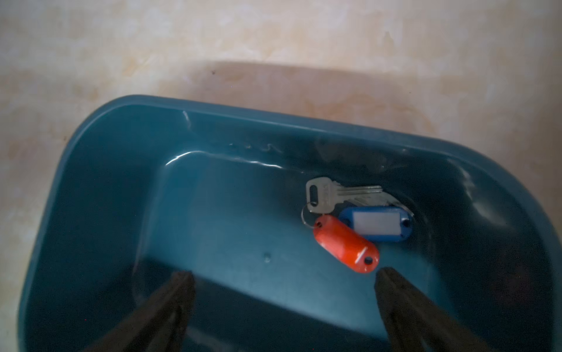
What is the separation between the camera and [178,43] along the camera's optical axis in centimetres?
19.5

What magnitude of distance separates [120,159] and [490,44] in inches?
11.41

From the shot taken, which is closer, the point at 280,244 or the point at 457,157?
the point at 457,157

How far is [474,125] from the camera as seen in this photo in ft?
0.459

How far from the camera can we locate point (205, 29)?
0.191 meters

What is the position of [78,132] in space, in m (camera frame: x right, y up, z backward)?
(-0.135, 0.025, -0.129)

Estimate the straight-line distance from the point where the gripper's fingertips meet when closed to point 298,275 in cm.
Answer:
5.7

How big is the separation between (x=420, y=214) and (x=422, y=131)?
0.185 feet

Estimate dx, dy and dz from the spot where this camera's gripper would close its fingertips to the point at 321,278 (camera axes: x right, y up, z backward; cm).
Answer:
(2.7, -2.1, -4.9)

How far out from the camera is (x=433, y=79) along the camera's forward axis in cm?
14.8

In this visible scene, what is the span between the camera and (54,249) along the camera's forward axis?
12.5cm

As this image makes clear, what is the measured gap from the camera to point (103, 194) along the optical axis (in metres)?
0.147

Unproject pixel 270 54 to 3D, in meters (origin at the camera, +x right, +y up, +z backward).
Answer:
(-0.012, 0.098, -0.176)

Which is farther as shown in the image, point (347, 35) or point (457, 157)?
point (347, 35)

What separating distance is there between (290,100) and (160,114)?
0.097 m

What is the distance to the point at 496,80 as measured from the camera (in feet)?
0.461

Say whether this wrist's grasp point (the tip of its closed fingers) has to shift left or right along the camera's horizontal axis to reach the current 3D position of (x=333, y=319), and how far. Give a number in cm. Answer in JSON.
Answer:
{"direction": "right", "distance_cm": 3.6}

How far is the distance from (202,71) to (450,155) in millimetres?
198

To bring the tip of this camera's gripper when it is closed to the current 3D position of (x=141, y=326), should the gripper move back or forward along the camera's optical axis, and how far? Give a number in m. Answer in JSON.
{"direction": "back", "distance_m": 0.028}

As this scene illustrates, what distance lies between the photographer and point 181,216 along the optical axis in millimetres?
171

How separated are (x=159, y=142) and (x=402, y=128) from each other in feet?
0.640

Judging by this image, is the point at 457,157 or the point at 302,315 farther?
the point at 302,315

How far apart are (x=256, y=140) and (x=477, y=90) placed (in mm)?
163

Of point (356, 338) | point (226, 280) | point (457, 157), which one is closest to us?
point (457, 157)

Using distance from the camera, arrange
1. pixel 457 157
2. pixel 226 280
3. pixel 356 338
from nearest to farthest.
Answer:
pixel 457 157, pixel 356 338, pixel 226 280

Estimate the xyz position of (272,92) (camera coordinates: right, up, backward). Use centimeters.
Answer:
(-0.9, 6.5, -17.1)

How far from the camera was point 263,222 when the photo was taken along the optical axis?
0.156 m
